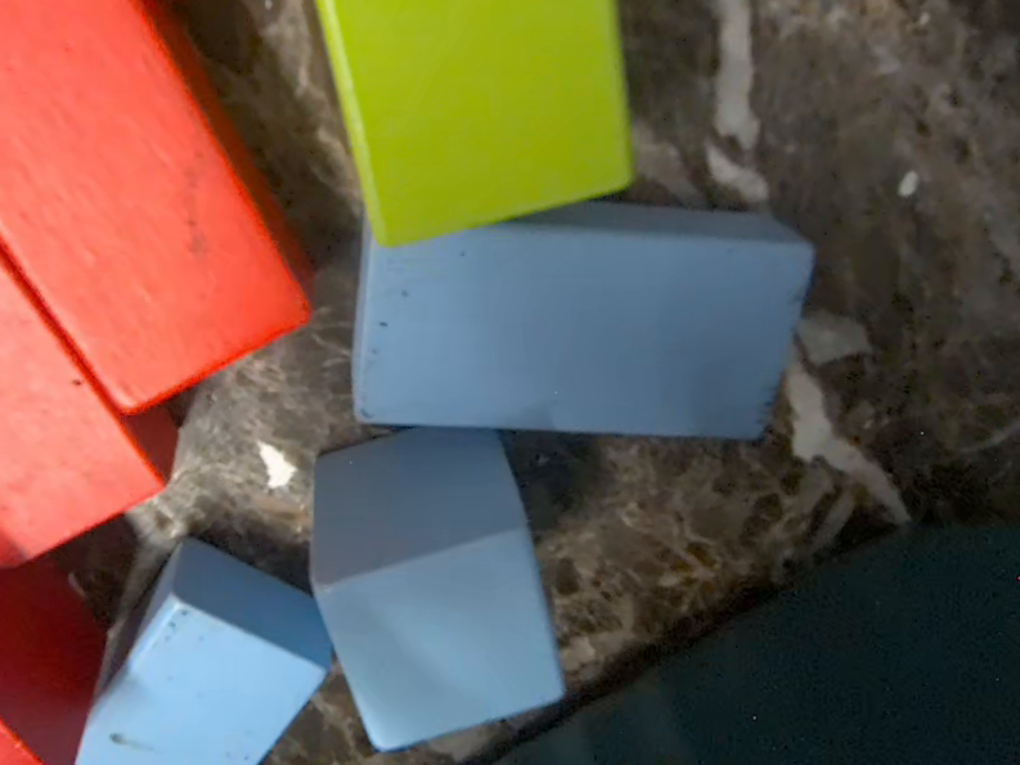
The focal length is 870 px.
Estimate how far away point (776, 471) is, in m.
0.15
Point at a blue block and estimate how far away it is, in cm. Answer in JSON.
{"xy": [601, 320], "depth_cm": 11.7}
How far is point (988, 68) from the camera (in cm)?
12.3
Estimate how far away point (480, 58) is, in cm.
8.7
